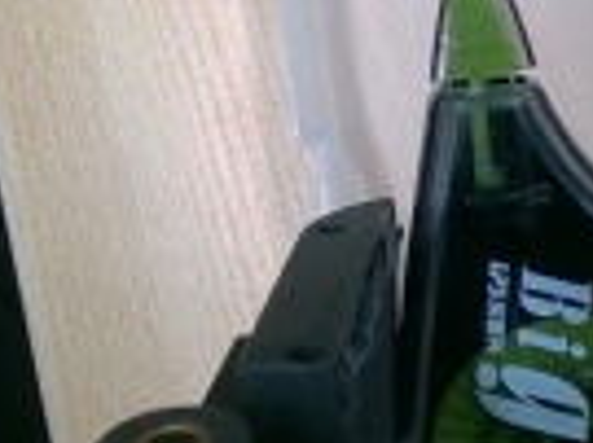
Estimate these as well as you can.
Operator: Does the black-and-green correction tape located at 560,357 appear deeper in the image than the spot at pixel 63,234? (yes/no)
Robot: No
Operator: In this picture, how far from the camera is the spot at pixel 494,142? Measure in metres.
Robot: Around 0.090 metres
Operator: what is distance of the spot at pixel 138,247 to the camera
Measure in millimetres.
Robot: Around 161 millimetres
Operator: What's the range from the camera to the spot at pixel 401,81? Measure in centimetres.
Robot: Around 15.5 centimetres
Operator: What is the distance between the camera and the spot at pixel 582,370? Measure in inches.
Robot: Around 3.3 inches
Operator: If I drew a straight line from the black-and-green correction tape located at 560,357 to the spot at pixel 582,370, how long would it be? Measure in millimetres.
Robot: Around 2 millimetres
